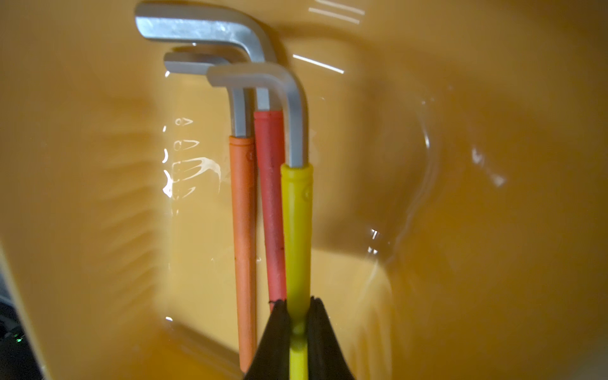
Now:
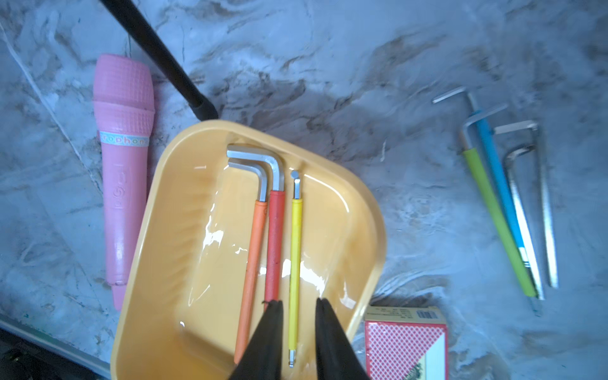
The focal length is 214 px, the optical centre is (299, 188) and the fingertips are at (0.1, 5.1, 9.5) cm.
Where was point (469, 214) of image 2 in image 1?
out of view
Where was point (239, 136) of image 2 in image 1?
out of view
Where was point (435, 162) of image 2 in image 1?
out of view
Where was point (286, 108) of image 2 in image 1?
out of view
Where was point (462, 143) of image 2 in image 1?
out of view
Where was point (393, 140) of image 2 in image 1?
out of view
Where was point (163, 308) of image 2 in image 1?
[126, 309]
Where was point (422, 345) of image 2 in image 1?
out of view
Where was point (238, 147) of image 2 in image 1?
[161, 8]
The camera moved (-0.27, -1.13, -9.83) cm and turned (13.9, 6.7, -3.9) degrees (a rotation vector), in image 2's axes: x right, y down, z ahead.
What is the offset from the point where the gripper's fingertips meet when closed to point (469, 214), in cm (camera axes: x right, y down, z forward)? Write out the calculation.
Match in image 1: out of view, so can't triangulate
Estimated depth ≈ 17.8 cm
Right of the camera ≈ 14.2 cm
Down from the camera ≈ 2.0 cm
From the fingertips = (right, down, depth) − fingertips = (14.2, 2.0, 17.8) − (0.1, 5.1, 9.5) = (14.1, -3.1, 8.3) cm
Between the fingers? no
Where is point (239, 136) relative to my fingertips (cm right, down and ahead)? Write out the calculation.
Match in image 1: out of view, so can't triangulate
Estimated depth ≈ 14.1 cm
Right of the camera = (x − centre x) × depth / focal length = (239 − 299) × 14.1 / 214 = -4.0 cm
Down from the camera = (y − centre y) × depth / focal length = (136 − 188) × 14.1 / 214 = -3.4 cm
From the fingertips = (right, down, depth) − fingertips = (-4.0, -3.4, 14.1) − (0.1, 5.1, 9.5) = (-4.1, -8.5, 4.6) cm
Between the fingers? no
